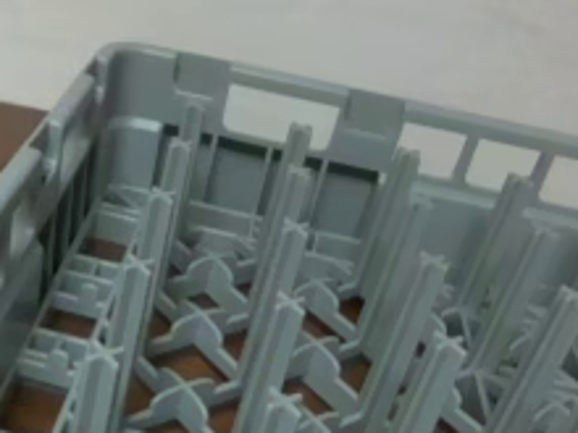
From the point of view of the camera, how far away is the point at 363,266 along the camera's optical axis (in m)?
0.47

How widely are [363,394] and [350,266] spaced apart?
117 millimetres

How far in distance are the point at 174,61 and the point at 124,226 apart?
0.10 meters

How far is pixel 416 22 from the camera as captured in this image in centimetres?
59.0

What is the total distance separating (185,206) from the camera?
19.02 inches

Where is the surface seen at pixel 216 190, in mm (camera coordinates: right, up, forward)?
(-44, 15, 501)

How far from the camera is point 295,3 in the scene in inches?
22.85

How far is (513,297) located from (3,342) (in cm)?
27.4

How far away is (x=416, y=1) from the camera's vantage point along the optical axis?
58.4 centimetres

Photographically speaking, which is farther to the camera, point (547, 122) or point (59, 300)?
point (547, 122)

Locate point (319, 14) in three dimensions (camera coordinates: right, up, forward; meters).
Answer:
(0.017, 0.133, 0.585)

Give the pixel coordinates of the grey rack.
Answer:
(371, 429)

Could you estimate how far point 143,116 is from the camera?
1.570ft

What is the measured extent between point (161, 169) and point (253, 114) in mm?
61

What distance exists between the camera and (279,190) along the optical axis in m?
0.46

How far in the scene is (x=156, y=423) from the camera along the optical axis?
1.110ft

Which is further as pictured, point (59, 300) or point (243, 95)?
point (243, 95)

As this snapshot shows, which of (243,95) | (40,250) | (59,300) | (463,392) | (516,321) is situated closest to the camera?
(40,250)
